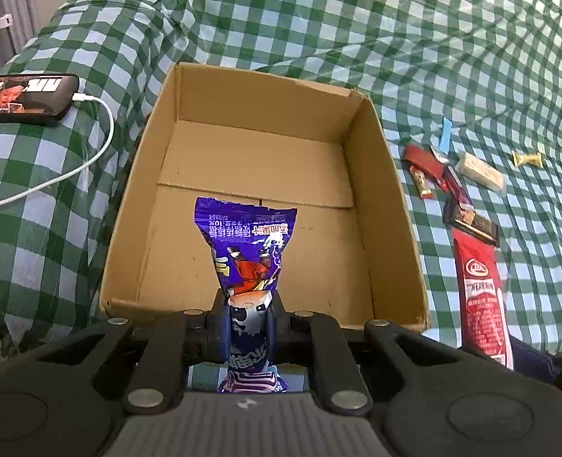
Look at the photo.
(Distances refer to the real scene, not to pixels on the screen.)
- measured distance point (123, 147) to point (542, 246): 0.75 m.
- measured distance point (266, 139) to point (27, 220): 0.35 m.
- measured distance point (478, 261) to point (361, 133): 0.32 m.
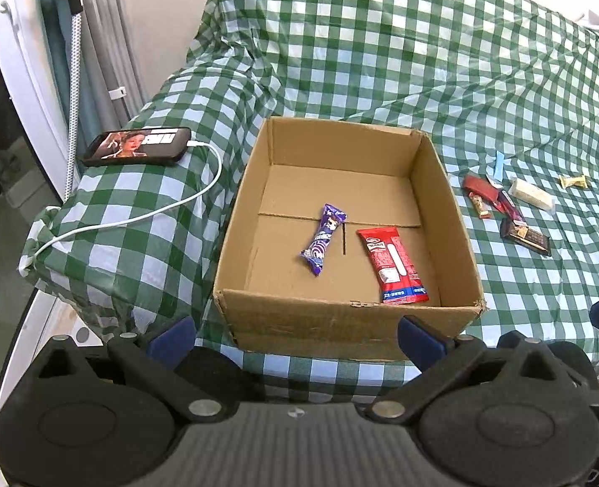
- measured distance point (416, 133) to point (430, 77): 0.29 m.
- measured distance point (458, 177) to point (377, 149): 0.22 m.
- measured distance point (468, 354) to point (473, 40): 0.81 m.
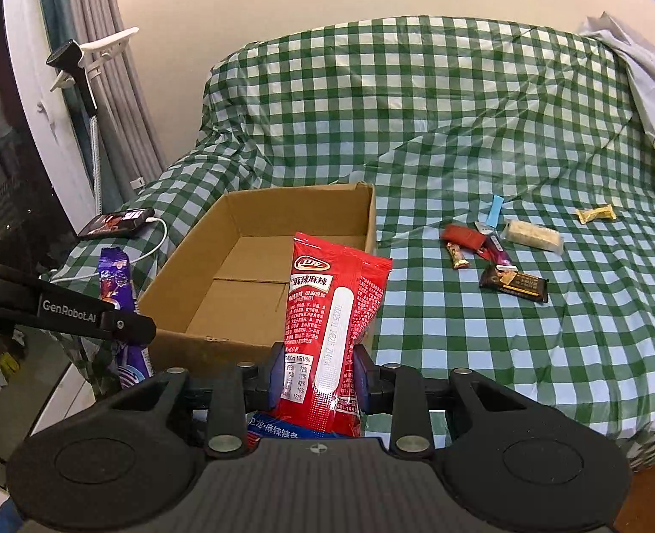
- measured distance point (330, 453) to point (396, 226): 0.60 m.
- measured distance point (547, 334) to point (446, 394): 0.38 m.
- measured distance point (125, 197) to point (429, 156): 0.91 m.
